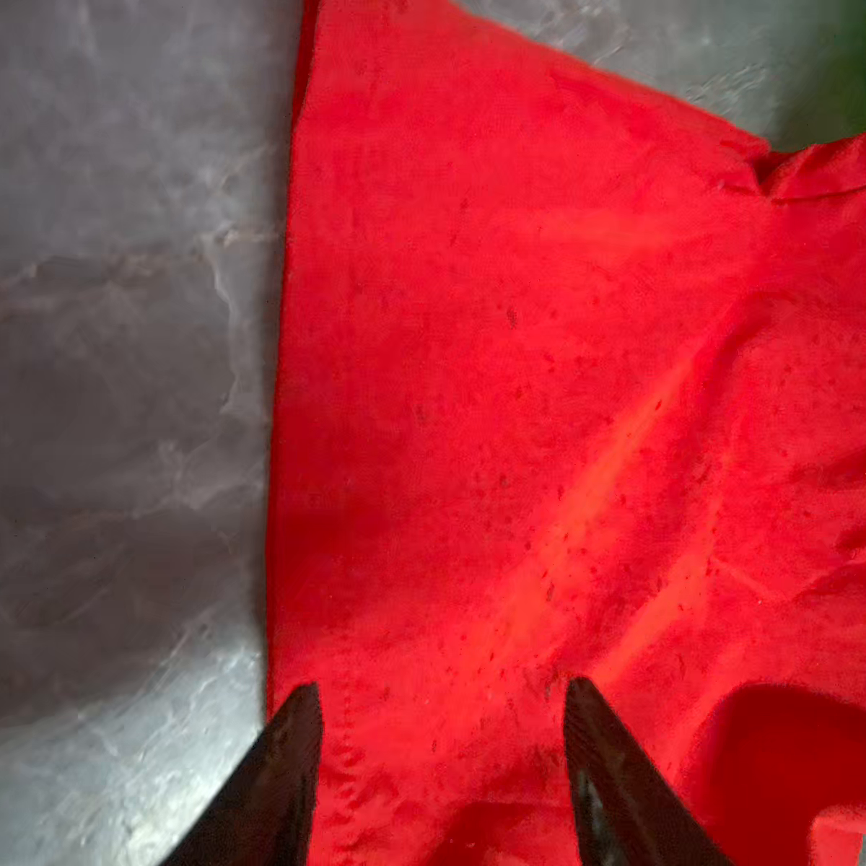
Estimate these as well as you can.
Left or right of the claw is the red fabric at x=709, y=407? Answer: right
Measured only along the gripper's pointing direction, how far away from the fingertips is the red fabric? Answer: about 11.4 centimetres
